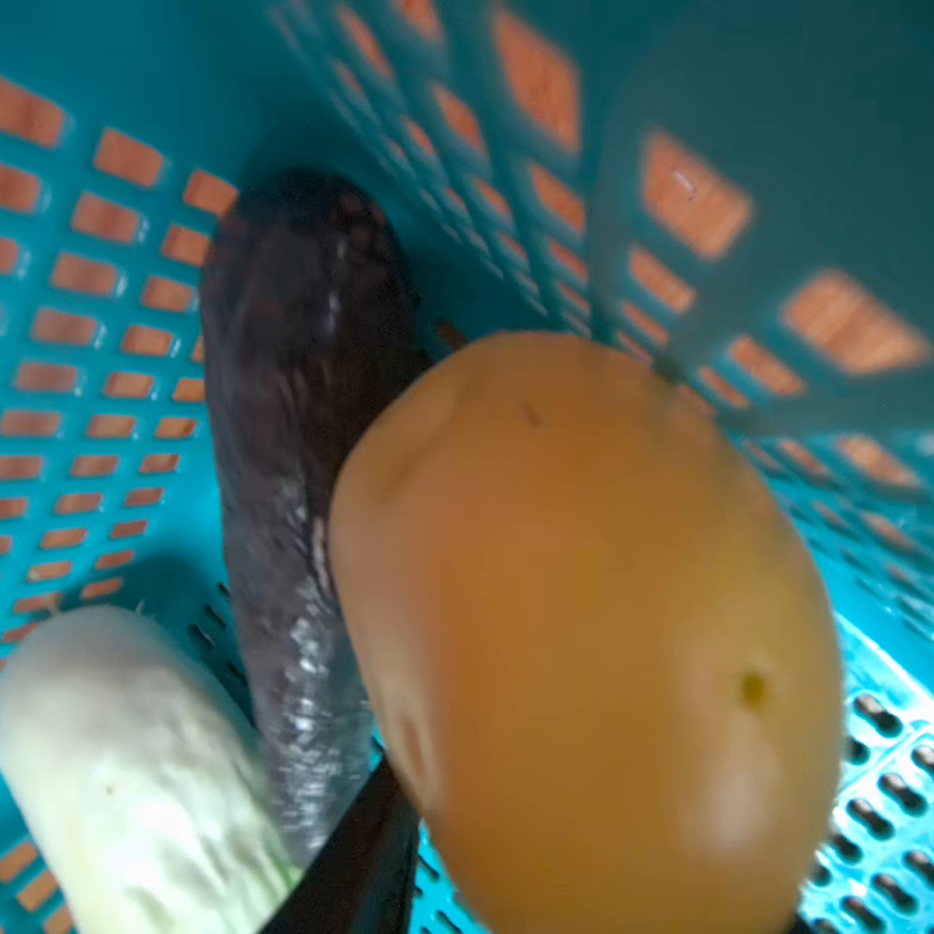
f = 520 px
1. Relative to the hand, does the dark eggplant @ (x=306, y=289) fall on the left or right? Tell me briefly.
Left!
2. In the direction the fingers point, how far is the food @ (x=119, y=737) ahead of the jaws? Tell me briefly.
Something like 18 millimetres.
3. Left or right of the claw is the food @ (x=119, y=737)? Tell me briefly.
Looks like left.
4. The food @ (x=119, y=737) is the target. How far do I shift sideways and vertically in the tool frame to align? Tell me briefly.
The gripper should go 93 millimetres left and 21 millimetres down.
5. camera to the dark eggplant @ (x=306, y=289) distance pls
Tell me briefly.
Somewhere near 88 millimetres.
